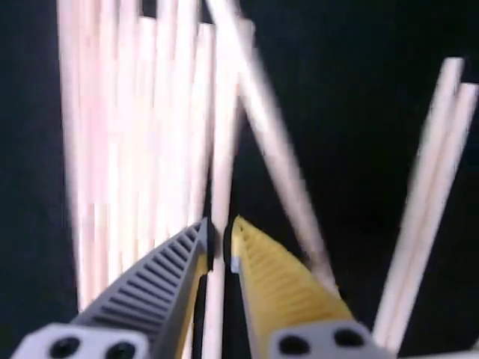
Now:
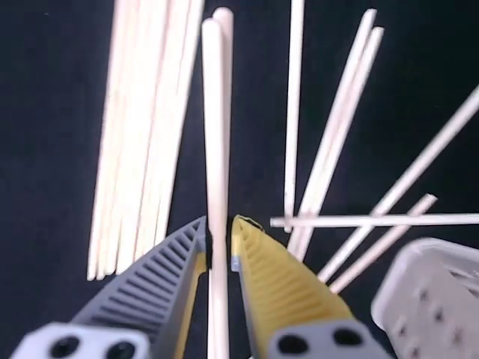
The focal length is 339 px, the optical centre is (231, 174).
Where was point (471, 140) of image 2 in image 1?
out of view
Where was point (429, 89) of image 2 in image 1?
out of view
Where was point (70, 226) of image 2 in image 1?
out of view
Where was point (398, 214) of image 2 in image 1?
out of view
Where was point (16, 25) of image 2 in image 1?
out of view
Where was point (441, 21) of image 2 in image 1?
out of view
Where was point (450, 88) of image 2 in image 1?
out of view
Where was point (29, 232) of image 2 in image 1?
out of view
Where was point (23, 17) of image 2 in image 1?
out of view
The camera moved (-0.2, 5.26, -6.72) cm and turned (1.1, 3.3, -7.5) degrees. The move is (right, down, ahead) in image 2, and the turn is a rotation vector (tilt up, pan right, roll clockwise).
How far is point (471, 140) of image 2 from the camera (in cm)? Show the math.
Match in image 1: out of view, so can't triangulate
Depth by eye ≈ 18.6 cm
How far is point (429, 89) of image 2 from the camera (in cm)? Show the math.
Match in image 1: out of view, so can't triangulate
Depth by eye ≈ 17.6 cm
